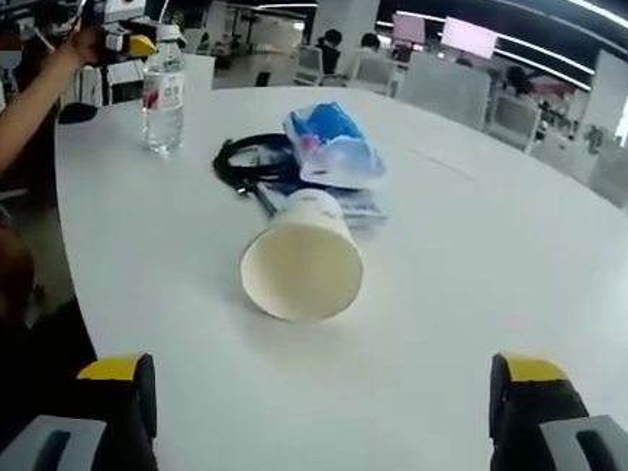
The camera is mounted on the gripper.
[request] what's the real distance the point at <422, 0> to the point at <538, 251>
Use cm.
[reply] 549.0 cm
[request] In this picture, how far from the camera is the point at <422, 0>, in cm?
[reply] 381.0 cm
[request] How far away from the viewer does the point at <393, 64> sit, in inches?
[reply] 104.2 in
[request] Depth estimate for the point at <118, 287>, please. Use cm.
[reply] 19.6 cm
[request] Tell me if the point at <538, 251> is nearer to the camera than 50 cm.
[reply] Yes
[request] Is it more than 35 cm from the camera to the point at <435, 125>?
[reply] Yes
